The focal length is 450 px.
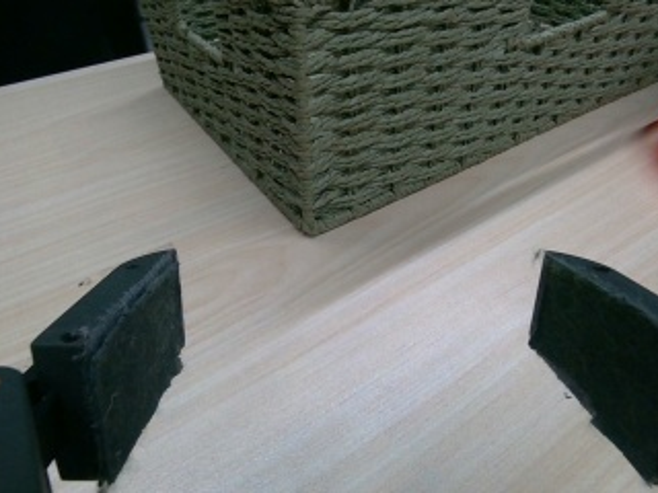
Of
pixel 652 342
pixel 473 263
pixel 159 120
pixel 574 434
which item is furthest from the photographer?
pixel 159 120

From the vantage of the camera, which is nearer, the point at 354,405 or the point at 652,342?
the point at 652,342

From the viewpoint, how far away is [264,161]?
0.257 meters

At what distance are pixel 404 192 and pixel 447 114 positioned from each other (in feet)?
0.164

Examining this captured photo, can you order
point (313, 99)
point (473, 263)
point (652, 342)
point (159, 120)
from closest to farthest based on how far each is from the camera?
1. point (652, 342)
2. point (313, 99)
3. point (473, 263)
4. point (159, 120)

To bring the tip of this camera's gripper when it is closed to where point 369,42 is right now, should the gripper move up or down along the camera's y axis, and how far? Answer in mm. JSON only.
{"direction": "up", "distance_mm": 98}

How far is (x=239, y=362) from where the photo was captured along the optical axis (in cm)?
19.0

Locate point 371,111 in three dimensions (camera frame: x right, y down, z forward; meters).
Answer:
(0.021, -0.067, 0.222)

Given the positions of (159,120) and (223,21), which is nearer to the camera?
(223,21)

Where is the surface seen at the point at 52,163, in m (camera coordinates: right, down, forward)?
(-0.196, -0.059, 0.308)

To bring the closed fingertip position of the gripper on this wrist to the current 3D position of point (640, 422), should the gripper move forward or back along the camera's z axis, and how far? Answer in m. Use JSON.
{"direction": "back", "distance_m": 0.040}

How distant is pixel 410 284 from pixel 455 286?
0.022m

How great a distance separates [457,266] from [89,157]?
263 millimetres

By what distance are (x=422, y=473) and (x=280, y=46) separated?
0.590ft

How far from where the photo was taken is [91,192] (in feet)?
0.929

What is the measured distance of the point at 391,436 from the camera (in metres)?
0.166

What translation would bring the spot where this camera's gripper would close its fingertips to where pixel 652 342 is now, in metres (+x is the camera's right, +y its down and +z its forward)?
(0.043, 0.008, -0.042)

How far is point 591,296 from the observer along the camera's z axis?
0.273 ft

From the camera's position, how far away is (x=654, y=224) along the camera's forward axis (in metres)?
0.251

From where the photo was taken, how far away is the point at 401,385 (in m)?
0.181

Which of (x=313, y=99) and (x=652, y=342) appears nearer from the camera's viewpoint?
(x=652, y=342)

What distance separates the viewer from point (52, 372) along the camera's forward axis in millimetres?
63

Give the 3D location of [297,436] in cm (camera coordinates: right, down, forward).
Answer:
(-1.2, 7.1, 16.6)

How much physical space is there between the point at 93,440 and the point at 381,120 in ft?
0.651

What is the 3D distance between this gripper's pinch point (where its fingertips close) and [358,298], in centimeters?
10.5

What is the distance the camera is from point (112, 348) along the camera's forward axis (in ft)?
0.223

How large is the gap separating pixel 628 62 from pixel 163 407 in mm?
388
